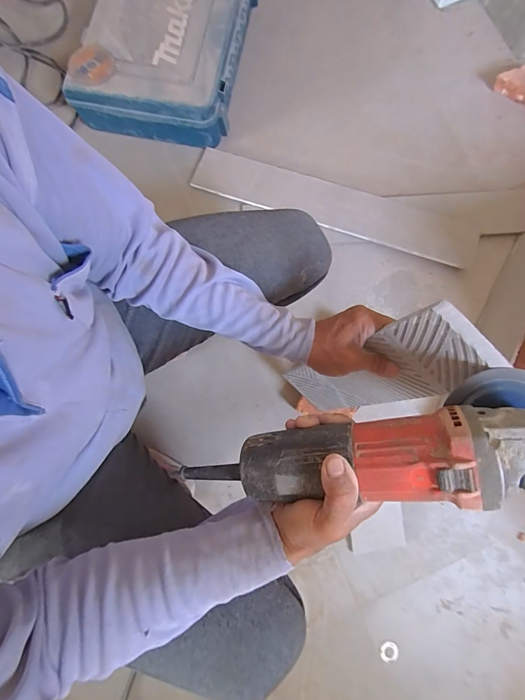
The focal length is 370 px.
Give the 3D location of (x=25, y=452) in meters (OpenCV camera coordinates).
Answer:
(-0.161, 0.069, 0.263)

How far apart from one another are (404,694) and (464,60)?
4.136 feet

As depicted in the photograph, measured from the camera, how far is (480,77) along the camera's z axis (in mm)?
777

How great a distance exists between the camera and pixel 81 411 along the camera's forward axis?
34.3cm

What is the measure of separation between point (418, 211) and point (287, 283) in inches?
16.75

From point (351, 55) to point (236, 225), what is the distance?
647 millimetres

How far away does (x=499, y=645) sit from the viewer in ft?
2.043

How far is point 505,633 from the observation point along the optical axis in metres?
0.624

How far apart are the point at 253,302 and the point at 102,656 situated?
0.323 meters

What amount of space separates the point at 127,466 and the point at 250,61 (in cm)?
87.8

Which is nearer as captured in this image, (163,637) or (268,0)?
(163,637)

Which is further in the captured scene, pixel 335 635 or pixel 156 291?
pixel 335 635

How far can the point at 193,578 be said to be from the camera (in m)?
0.314

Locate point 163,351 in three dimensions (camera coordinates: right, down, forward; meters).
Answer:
(-0.130, 0.000, 0.495)

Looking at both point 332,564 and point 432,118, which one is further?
point 432,118

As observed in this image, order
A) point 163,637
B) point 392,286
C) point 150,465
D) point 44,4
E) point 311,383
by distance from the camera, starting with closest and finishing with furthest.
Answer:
1. point 163,637
2. point 150,465
3. point 311,383
4. point 392,286
5. point 44,4

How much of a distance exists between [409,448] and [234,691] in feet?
0.932

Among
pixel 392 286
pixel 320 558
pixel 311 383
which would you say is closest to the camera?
pixel 311 383

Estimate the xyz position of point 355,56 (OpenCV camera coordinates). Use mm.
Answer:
(210, -664, 782)

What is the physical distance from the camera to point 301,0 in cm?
79.3

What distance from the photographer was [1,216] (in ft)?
0.697

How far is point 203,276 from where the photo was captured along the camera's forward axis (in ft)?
1.290

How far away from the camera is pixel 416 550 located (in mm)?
651
